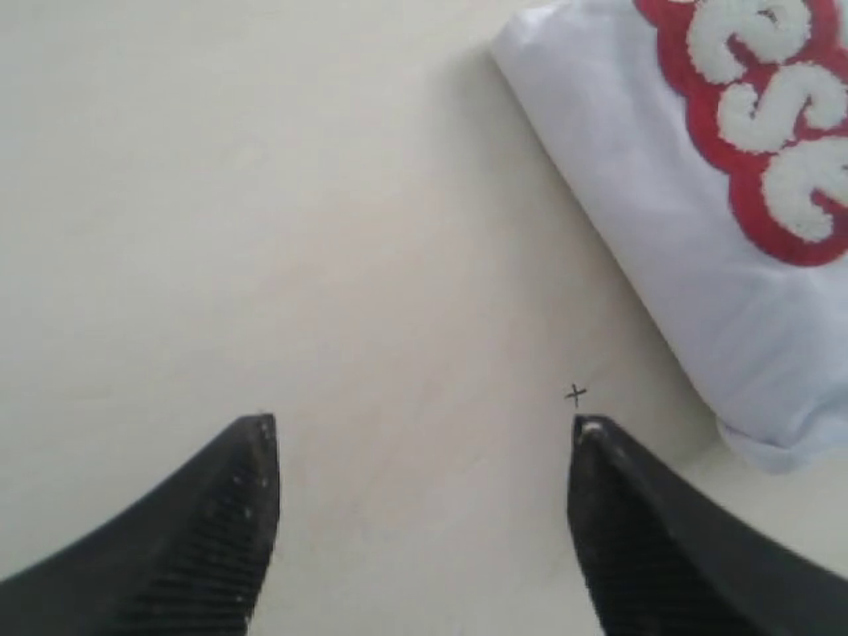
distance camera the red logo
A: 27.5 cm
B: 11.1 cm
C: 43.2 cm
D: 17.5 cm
A
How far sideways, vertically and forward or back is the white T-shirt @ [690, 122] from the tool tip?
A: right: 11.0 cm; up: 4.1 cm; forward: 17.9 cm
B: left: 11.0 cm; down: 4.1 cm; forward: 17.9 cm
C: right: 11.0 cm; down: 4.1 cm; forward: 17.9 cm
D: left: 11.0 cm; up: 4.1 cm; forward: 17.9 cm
A
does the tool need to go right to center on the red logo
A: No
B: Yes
B
